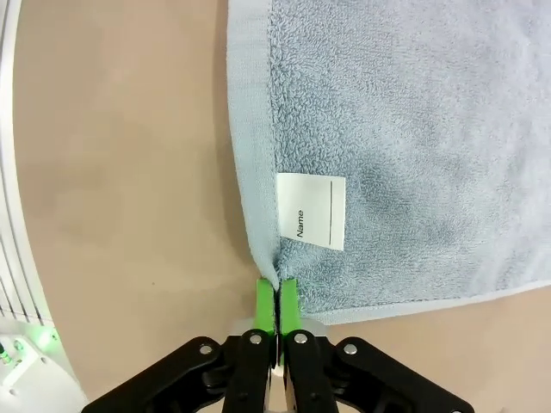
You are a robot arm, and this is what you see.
[request] depth of the towel at pixel (413, 129)
Roughly is fine.
[reply] 0.14 m from the camera.
[request] check: width of the white label at pixel (312, 211) < 0.02 m? (Y/N)
[reply] N
[request] Find the distance between the white label at pixel (312, 211) and the camera. Roughly is fine.
[reply] That's 0.14 m.
